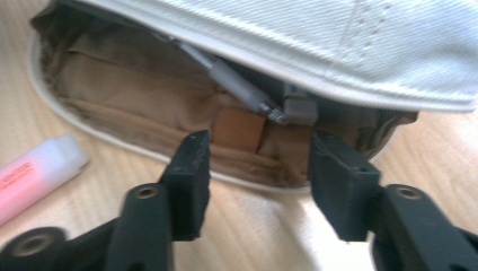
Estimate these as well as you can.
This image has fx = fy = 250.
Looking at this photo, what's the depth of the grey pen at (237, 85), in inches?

Roughly 5.5 inches from the viewpoint.

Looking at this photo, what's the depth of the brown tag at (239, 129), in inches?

Roughly 5.2 inches from the viewpoint.

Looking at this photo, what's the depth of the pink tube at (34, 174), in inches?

Roughly 4.9 inches from the viewpoint.

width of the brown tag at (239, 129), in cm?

I'd say 2.6 centimeters.

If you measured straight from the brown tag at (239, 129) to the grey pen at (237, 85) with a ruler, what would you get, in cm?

I get 2.7 centimeters.

